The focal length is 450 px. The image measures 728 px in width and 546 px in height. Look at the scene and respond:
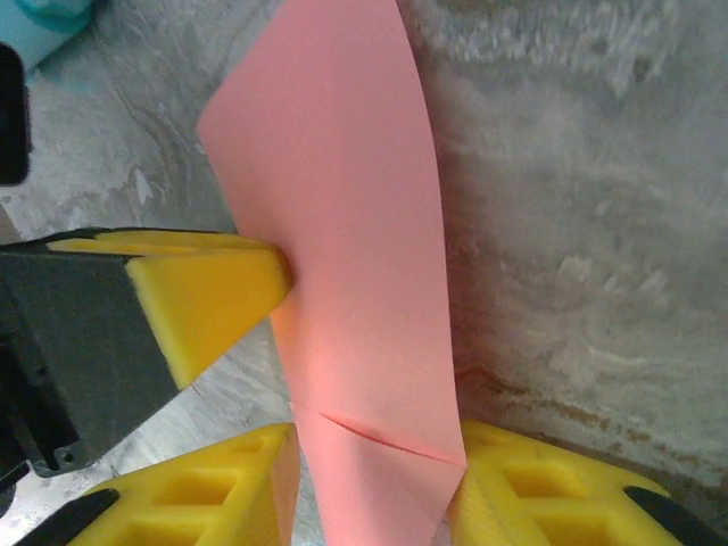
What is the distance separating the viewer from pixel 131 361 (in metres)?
0.107

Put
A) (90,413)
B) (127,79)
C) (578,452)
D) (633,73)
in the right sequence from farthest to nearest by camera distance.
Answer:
(127,79) > (90,413) > (578,452) > (633,73)

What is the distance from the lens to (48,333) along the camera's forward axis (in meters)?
0.108

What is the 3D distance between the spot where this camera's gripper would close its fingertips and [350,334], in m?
0.033

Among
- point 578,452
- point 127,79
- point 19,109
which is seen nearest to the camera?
point 578,452

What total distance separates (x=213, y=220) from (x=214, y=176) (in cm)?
1.8

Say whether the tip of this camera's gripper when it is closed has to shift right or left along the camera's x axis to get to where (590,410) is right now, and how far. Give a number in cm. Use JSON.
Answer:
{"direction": "right", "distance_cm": 4.0}

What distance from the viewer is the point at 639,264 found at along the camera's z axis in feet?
0.222

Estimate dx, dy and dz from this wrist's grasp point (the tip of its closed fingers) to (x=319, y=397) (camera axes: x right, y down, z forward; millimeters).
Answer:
(-16, 5, 50)

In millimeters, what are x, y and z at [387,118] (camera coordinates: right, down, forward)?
(5, -32, 93)

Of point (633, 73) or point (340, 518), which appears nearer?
point (633, 73)

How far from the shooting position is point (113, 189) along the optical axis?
0.868 ft

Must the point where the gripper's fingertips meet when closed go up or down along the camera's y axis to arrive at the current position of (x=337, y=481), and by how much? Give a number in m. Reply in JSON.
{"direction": "down", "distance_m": 0.033}

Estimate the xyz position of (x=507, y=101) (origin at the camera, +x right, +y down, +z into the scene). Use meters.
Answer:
(0.024, -0.029, 0.076)

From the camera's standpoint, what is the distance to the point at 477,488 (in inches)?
2.60

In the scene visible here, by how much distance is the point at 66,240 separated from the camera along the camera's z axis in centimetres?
12.8

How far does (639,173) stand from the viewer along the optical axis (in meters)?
0.064

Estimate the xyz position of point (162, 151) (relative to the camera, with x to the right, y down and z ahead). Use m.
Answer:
(-0.089, -0.053, 0.193)

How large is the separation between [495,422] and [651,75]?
0.071 m

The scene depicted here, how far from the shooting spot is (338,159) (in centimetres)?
10.7

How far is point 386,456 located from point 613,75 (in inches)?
3.81

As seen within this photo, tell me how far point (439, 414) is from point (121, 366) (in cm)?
7.7

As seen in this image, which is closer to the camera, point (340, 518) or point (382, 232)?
point (382, 232)

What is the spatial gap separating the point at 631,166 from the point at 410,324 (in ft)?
0.180

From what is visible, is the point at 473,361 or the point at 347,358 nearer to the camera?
the point at 473,361

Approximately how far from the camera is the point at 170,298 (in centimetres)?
10.6
